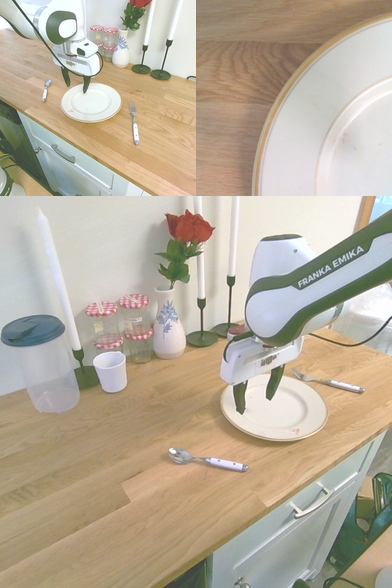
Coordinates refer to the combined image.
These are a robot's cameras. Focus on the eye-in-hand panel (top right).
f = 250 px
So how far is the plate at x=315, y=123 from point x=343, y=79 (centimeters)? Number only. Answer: 3.4
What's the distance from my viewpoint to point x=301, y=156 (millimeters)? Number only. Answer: 164
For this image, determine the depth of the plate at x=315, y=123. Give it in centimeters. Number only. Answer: 16.5
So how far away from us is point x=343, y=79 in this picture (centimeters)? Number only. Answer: 16.4
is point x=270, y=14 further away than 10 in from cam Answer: No.
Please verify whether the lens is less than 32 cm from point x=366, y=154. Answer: Yes.
